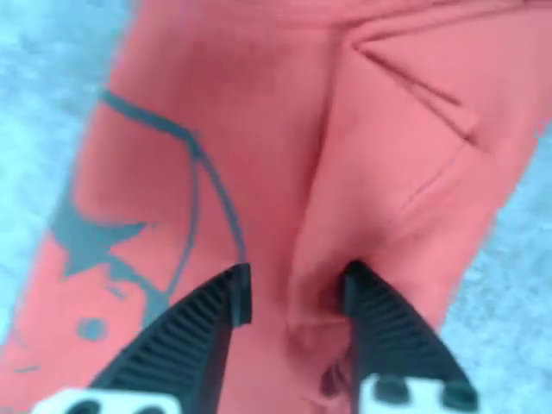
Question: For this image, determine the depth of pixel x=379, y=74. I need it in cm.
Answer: 11.0 centimetres or so.

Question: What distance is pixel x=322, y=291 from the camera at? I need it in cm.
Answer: 12.9 centimetres.

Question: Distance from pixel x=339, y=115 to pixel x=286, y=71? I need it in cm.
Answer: roughly 2.0 centimetres

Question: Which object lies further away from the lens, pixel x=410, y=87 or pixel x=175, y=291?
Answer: Looks like pixel x=175, y=291.

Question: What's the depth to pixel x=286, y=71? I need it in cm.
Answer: That's 10.9 centimetres.

